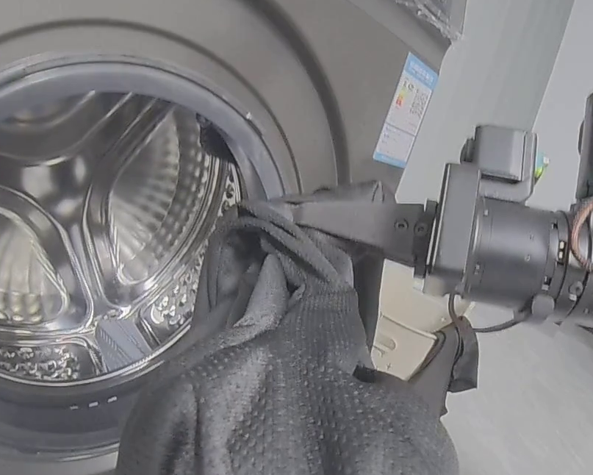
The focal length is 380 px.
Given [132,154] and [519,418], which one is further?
[519,418]

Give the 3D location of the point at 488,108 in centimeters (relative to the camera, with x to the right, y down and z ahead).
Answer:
(91.1, -64.2, 166.9)

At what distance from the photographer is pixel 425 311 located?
0.986 m

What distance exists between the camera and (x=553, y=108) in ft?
6.771

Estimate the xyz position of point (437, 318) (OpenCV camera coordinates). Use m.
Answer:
(0.376, 0.213, 0.961)

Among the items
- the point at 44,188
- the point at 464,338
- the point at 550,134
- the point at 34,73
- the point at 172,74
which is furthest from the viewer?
the point at 550,134

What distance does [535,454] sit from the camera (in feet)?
2.899

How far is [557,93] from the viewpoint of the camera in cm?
204.1

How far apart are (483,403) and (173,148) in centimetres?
117.4

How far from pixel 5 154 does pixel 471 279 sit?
0.514 meters

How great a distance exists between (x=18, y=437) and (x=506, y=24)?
6.736 ft

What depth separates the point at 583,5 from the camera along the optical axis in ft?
6.136

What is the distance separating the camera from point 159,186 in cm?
58.0

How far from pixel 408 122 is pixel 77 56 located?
12.76 inches

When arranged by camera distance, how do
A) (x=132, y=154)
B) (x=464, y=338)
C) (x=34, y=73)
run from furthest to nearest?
(x=464, y=338) → (x=132, y=154) → (x=34, y=73)

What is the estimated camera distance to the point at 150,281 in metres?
0.631

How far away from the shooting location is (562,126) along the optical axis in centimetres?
203.7

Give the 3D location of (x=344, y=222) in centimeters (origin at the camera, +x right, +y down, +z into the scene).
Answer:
(2.3, -0.8, 18.3)

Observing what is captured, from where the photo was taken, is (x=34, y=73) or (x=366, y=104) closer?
(x=34, y=73)

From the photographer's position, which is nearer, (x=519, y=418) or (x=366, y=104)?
(x=366, y=104)

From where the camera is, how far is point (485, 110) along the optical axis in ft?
5.460

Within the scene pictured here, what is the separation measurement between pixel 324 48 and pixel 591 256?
0.245 meters

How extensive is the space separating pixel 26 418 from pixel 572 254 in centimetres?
41.8
